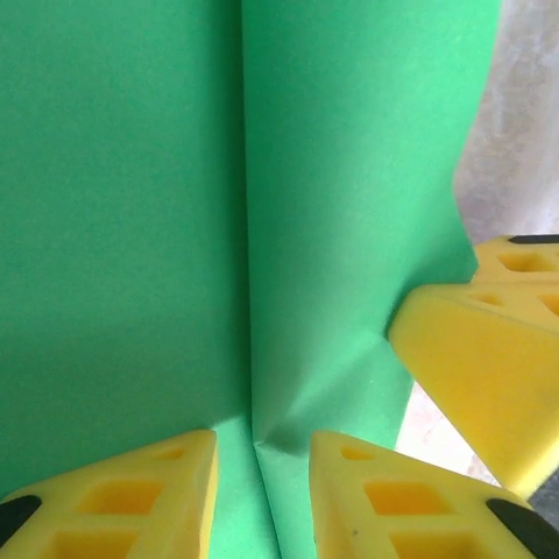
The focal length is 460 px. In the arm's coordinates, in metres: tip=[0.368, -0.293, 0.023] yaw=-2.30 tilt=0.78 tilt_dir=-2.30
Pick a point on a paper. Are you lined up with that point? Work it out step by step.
Paper: at (68, 233)
Where the gripper would land if lowered straight down: (251, 442)
Gap right in the image ≈ -0.028 m
Gap up in the image ≈ 0.052 m
Image right, in the arm's axes = (cos(yaw), sin(yaw)) = (cos(-2.30), sin(-2.30)) = (-0.666, -0.746)
Image up, in the arm's axes = (-sin(yaw), cos(yaw)) = (0.746, -0.666)
Move = gap right × image right + gap up × image up = -0.028 × (-0.666, -0.746) + 0.052 × (0.746, -0.666) = (0.057, -0.014) m
New position = tip + move = (0.368, -0.293) + (0.057, -0.014) = (0.425, -0.307) m
Length of the move = √(0.057² + (-0.014)²) = 0.059 m
Lined up (within 0.02 m)? 0.059 ≥ 0.02, so no
